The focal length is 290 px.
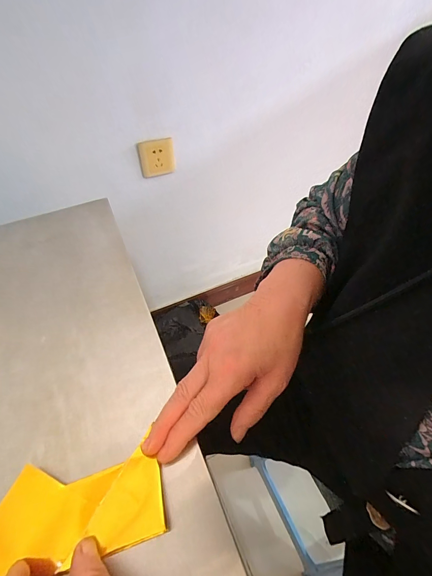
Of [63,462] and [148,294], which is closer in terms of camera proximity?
[63,462]

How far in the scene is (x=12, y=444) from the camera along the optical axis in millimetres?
237

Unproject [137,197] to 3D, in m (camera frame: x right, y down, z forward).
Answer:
(-0.214, -0.248, 0.791)

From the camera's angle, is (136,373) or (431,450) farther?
(136,373)

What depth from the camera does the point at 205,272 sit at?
42.62 inches

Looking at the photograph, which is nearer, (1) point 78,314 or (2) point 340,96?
(1) point 78,314

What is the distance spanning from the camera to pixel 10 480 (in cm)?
22.1

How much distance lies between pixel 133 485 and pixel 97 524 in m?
0.031

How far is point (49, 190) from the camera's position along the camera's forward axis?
2.310 ft

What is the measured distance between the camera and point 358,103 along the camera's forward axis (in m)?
0.944

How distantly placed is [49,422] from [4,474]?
4.3cm

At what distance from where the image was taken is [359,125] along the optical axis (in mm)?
1012

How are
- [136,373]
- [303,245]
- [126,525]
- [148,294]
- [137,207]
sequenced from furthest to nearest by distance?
[148,294] > [137,207] > [303,245] > [136,373] > [126,525]

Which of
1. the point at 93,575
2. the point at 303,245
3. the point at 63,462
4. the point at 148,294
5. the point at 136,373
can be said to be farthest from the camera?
the point at 148,294

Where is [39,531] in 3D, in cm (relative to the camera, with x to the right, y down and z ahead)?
(-12.4, 17.1, 20.3)

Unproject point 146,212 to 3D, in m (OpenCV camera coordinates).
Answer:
(-0.203, -0.219, 0.839)

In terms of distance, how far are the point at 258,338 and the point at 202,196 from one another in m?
0.736

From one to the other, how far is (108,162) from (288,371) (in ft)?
2.127

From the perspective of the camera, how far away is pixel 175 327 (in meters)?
1.072

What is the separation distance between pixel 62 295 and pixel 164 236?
24.65 inches

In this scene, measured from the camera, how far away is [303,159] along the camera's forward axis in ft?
3.336

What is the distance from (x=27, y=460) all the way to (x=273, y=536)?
81.8cm

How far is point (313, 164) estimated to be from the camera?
3.481ft
